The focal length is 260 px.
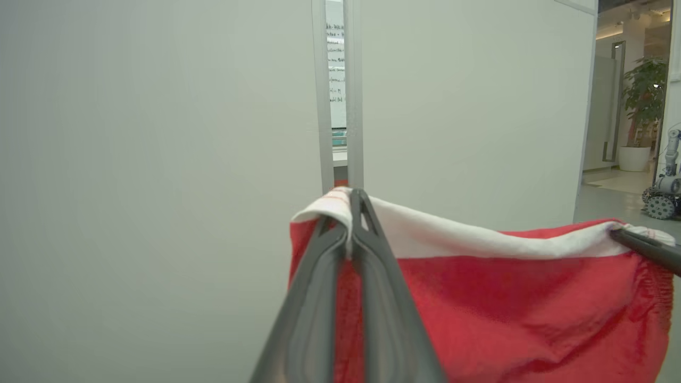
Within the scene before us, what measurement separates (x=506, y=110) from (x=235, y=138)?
2.565 ft

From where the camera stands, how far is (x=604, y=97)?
3.564 m

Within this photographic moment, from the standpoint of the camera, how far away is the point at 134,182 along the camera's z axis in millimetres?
480

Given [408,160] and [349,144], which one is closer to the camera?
[349,144]

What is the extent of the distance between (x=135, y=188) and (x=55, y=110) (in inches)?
7.12

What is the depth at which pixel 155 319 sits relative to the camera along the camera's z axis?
0.525 m

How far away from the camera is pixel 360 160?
0.640 m

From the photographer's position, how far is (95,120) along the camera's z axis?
0.446 m

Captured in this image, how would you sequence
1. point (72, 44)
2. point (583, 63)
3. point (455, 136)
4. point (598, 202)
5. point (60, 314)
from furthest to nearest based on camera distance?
point (598, 202) > point (583, 63) > point (455, 136) > point (60, 314) > point (72, 44)

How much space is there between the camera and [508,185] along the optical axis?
2.747 feet

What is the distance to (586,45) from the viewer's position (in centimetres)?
89.0

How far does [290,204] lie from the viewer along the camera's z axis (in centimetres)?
59.3

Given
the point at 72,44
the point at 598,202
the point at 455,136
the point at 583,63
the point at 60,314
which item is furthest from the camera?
the point at 598,202

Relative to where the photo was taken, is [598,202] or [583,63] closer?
[583,63]

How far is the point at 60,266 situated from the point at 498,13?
1.202m

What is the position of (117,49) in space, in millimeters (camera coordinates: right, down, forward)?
(-396, -239, 444)

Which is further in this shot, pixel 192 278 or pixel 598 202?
pixel 598 202

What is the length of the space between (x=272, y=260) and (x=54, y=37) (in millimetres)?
571

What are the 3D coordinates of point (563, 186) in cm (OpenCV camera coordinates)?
(84.0, 1.4, 95.1)

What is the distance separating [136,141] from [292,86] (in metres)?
0.319

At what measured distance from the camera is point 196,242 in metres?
0.532

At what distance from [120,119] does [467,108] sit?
0.814 m

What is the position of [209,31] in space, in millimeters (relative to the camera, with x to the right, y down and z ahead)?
(-251, -294, 493)
